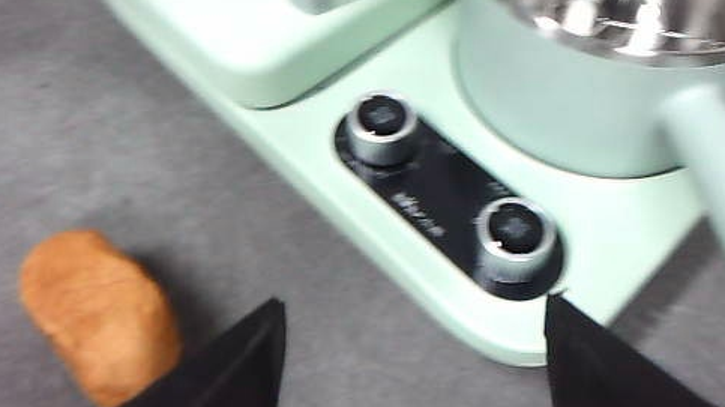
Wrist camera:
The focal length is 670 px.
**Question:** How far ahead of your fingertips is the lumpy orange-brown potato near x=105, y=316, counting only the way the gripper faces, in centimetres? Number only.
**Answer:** 14.6

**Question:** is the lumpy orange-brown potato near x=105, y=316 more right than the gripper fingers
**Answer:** No

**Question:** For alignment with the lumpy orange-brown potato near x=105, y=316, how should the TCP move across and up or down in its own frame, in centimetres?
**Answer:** left 13.4, then down 9.9

